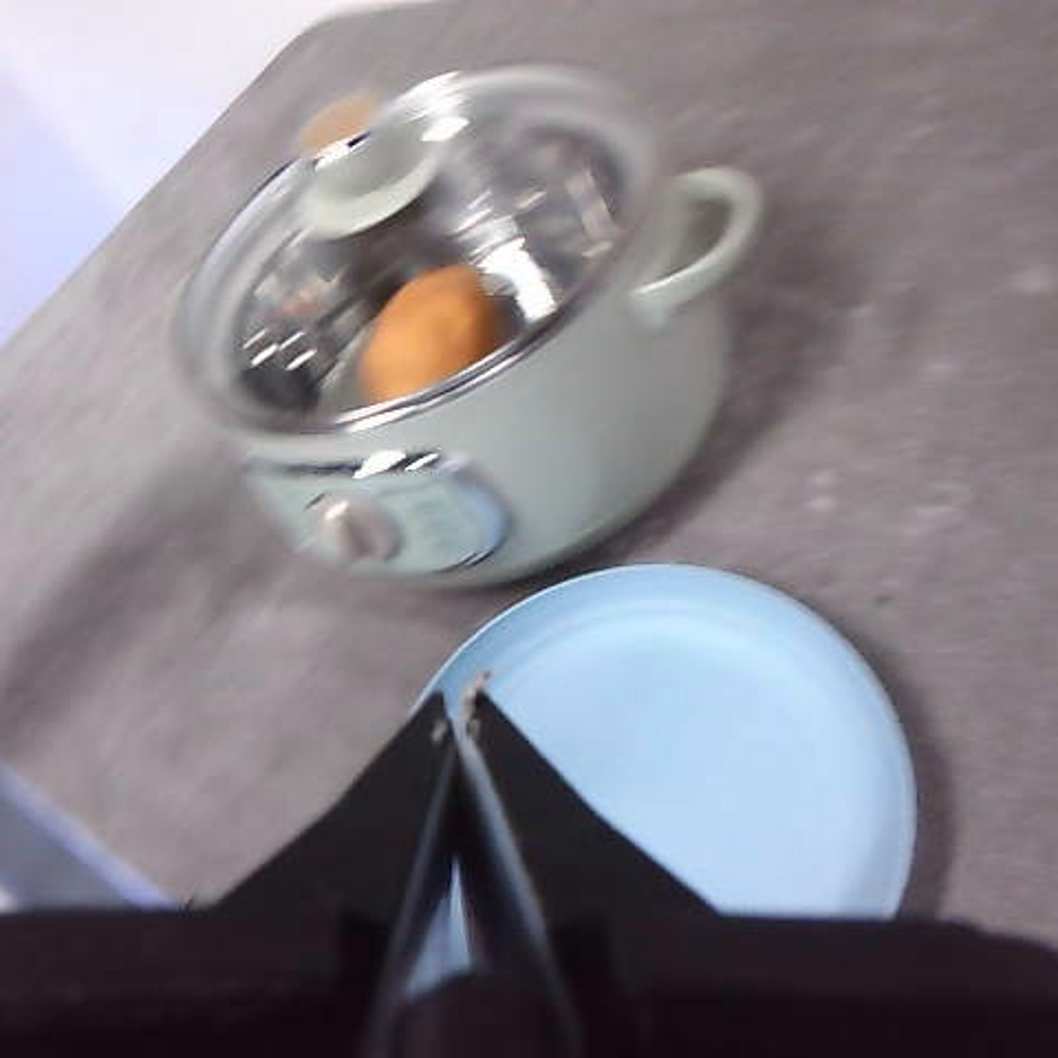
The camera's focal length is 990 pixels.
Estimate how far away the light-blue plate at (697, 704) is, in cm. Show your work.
Real span ≈ 17.9 cm
Opposite edges: (542, 592), (909, 867)
Span in pixels = sqrt((909 - 542)^2 + (867 - 592)^2) = 459 px
Distance from the camera = focal length * real span / span in pixels = 990 * 17.9 / 459 = 38.6 cm
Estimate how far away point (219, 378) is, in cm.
46.2
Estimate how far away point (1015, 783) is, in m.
0.341
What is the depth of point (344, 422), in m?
0.397
